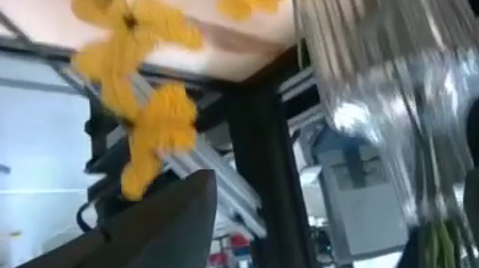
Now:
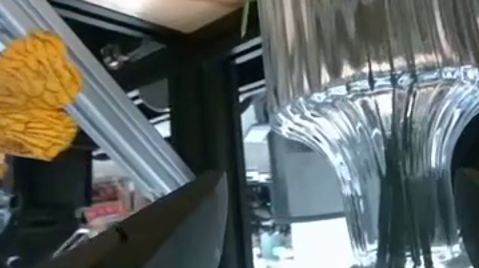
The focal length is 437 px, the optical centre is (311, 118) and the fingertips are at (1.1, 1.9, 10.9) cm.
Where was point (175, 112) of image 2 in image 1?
[238, 149]
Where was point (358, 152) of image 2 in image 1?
[393, 128]
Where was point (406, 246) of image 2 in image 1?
[438, 195]
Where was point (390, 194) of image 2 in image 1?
[422, 155]
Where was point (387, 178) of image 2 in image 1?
[418, 144]
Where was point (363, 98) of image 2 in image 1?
[390, 82]
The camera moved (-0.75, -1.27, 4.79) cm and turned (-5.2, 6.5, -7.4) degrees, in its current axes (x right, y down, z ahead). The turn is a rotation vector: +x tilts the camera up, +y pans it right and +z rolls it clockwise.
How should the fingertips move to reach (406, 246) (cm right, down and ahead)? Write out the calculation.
Same point in image 1: (438, 195)
Lens distortion: small
With the camera's turn undone = (438, 195) rotated by (5.2, -6.5, 7.4) degrees = (377, 165)
Parallax in y = 165 − 246 = -81 px
Pixels from centre = 165 − 118 = 47 px
Depth = (focal length × move down − pixels from centre × move ahead) / parallax = (437 × (-1.27) − 47 × 4.79) / (-81) = (-554.99 − 225.13) / (-81) = -780.12 / (-81) = 9.6 cm
Right of the camera = (x − centre x) × depth / focal length = (406 − 311) × 9.6 / 437 = 2.1 cm
Down from the camera = (y − centre y) × depth / focal length = (246 − 118) × 9.6 / 437 = 2.8 cm
From the fingertips = (right, down, depth) − fingertips = (2.1, 2.8, 9.6) − (1.1, 1.9, 10.9) = (1.0, 0.9, -1.3) cm
Is that point where the fingertips would close? yes
